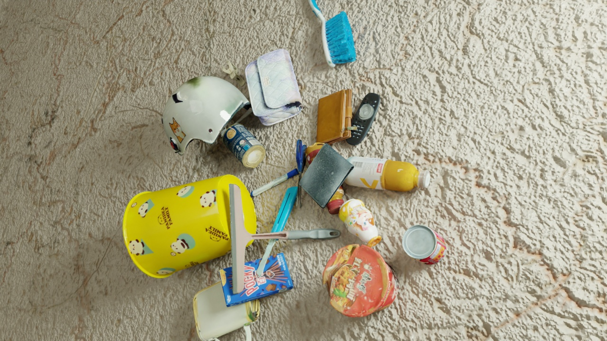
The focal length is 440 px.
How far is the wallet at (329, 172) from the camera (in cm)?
98.1
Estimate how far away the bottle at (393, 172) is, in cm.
94.6
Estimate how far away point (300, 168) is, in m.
1.045
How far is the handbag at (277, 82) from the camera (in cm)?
118.2
